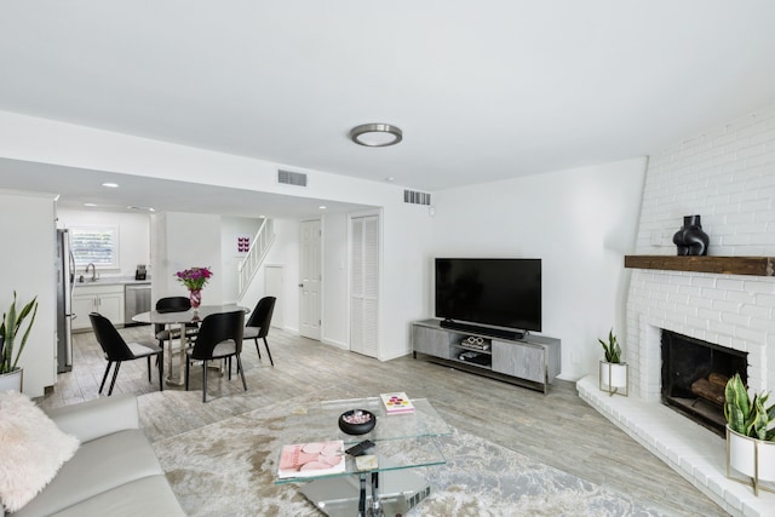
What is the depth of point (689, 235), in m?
2.836
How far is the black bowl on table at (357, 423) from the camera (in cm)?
219.5
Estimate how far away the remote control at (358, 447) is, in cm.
203.7
